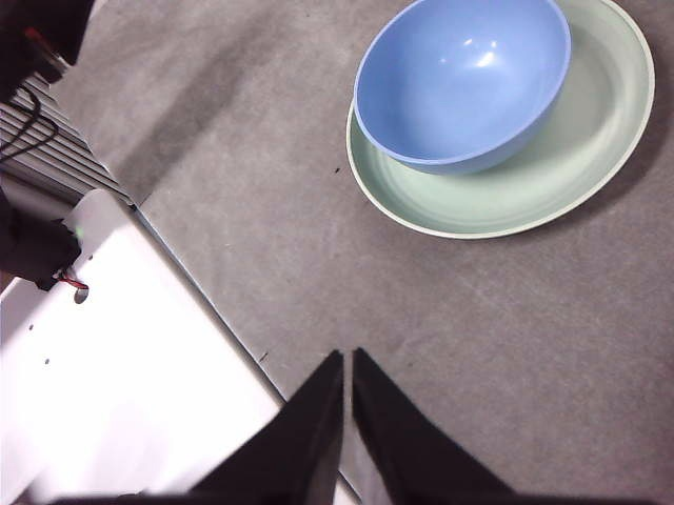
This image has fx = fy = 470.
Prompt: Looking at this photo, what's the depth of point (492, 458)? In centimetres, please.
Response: about 27.0 cm

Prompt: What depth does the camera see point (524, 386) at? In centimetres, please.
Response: about 27.5 cm

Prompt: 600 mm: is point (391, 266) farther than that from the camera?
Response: no

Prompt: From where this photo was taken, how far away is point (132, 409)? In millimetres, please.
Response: about 387 mm

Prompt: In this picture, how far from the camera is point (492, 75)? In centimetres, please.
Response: about 33.6 cm

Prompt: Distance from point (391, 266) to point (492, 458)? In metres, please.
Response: about 0.135 m

